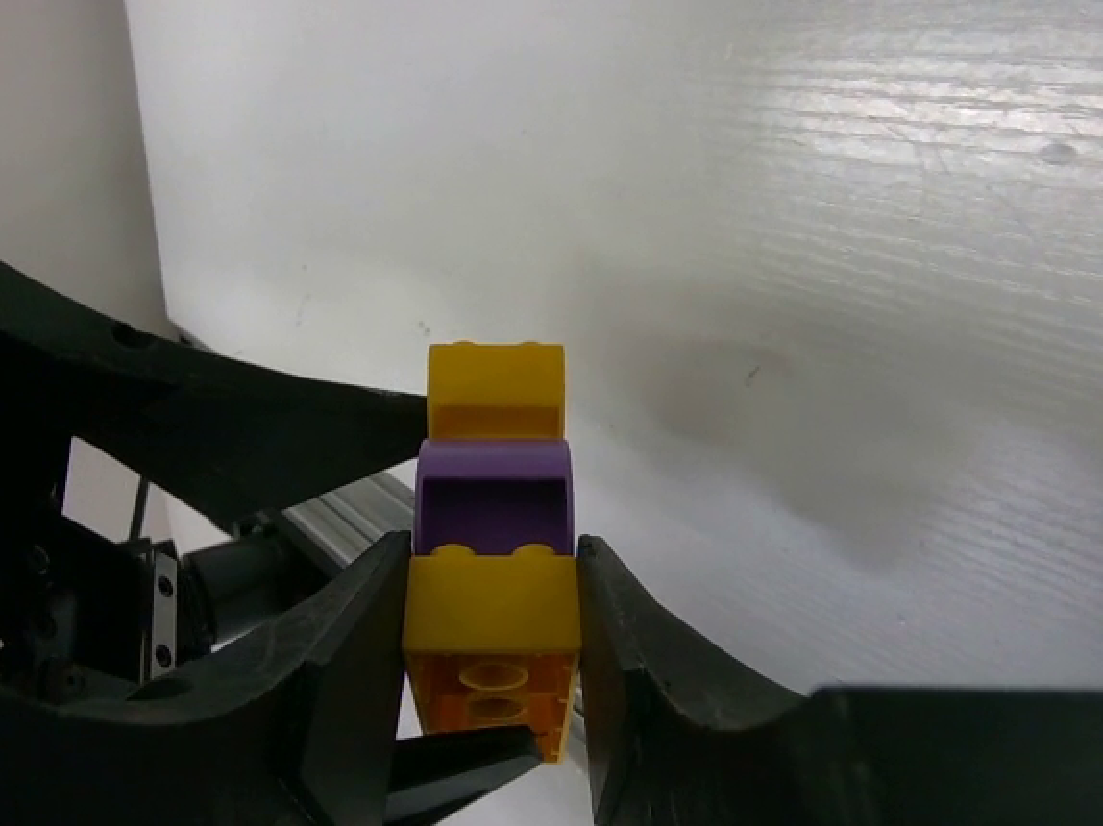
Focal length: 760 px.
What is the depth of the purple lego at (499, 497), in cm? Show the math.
Physical span ≈ 3.2 cm
Endpoints: (416, 497), (571, 497)
Span in pixels = 571 − 416 = 155 px
Distance from the camera = focal length × physical span ÷ span in pixels = 760 × 3.2 ÷ 155 = 15.7 cm
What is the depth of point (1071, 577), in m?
0.157
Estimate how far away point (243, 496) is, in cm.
20.6
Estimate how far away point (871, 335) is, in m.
0.178
